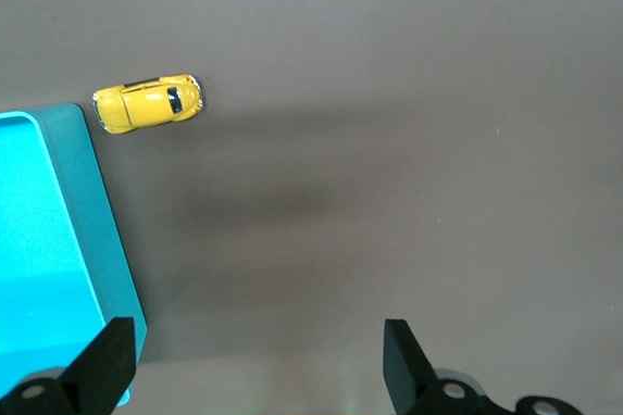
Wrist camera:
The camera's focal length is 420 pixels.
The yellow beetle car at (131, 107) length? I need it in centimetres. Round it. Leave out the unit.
11

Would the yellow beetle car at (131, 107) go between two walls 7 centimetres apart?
yep

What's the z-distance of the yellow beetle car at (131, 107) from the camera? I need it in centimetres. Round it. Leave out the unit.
41

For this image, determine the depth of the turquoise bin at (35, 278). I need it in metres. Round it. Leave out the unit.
0.51

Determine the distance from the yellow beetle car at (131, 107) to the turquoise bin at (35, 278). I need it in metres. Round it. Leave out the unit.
0.26

